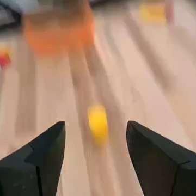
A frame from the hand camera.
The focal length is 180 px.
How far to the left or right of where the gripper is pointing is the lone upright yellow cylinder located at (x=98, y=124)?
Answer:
1.8 centimetres right
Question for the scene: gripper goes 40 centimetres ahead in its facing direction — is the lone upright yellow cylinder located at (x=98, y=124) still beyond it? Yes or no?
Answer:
no
